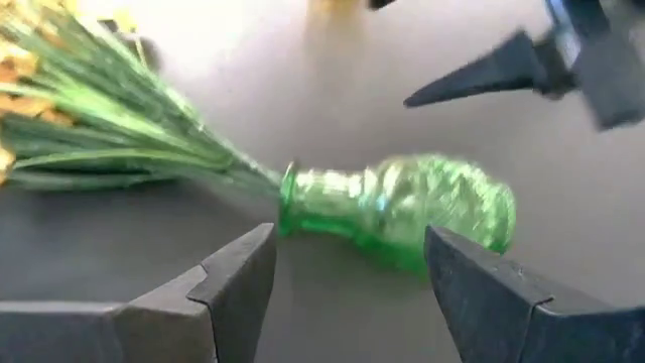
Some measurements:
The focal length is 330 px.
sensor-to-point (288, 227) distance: 20.1 cm
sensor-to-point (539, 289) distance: 6.5 cm
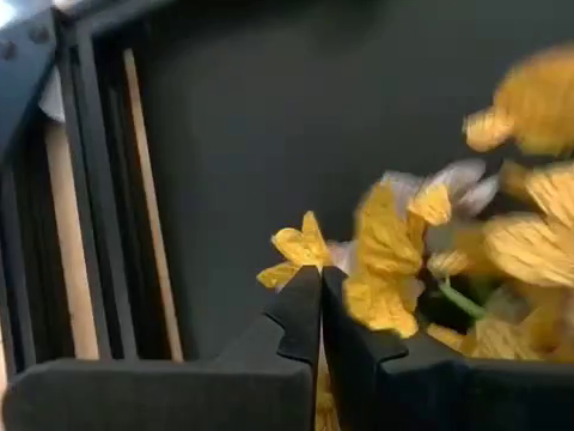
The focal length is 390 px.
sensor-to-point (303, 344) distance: 6.4 cm
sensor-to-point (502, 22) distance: 12.3 cm
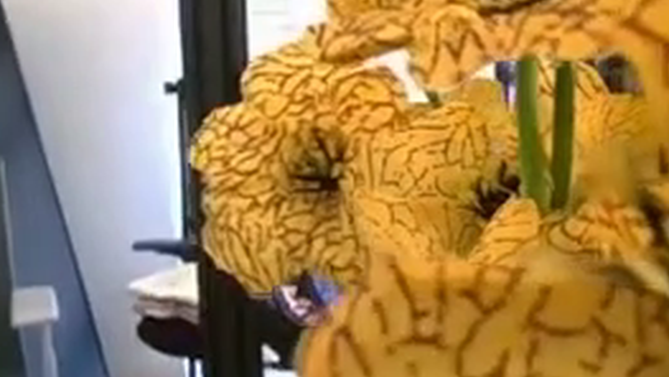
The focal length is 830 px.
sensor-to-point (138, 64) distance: 331.2 cm
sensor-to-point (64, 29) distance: 335.7 cm
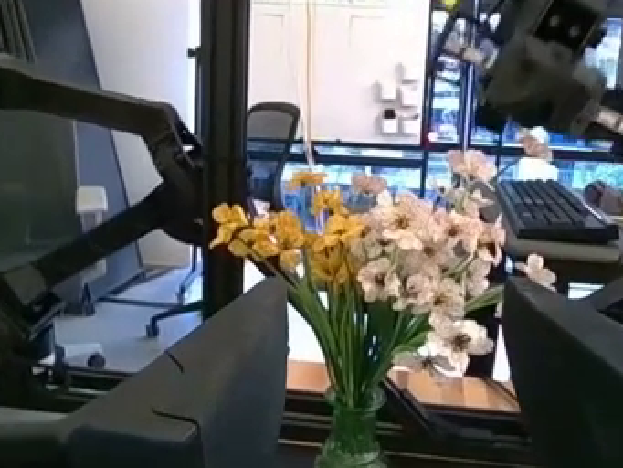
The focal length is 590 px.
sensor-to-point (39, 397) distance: 70.8 cm
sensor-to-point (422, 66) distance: 303.1 cm
